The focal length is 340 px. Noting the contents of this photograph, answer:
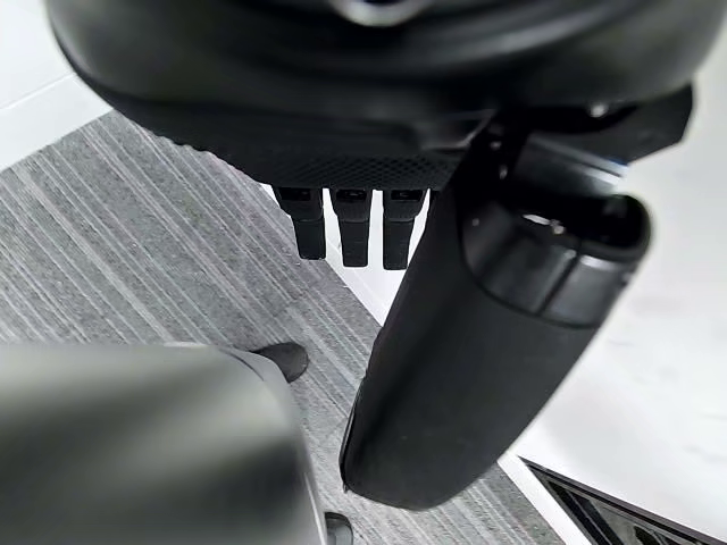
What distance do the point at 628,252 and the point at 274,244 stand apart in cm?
59.0

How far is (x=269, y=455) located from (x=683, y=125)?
0.146 m

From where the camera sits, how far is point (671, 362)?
7.31 inches

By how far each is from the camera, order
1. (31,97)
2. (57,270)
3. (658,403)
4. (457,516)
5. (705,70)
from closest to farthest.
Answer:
(705,70), (658,403), (31,97), (57,270), (457,516)

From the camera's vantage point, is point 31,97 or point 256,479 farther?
point 31,97

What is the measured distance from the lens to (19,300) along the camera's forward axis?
19.52 inches

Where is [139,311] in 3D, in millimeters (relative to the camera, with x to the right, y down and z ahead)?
(-374, 37, 528)

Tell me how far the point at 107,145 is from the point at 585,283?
0.725m

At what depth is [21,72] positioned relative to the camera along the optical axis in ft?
1.349

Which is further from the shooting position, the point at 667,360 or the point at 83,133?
the point at 83,133

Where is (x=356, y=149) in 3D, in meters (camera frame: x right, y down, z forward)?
(-0.004, -0.023, 0.056)

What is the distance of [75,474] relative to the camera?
0.085 meters

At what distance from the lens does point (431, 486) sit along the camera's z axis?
2.71 inches

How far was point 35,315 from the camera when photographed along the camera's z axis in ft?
1.633

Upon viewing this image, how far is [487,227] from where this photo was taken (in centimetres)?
4.2

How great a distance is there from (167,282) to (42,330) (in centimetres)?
18.2

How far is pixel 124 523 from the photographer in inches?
3.31

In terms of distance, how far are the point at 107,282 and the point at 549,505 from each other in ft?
2.607

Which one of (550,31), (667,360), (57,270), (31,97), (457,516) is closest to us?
(550,31)

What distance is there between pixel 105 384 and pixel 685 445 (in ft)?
1.050

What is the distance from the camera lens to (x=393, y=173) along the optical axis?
0.244ft

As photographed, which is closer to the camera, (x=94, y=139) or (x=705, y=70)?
(x=705, y=70)

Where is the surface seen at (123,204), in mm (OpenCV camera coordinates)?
(-411, -133, 545)
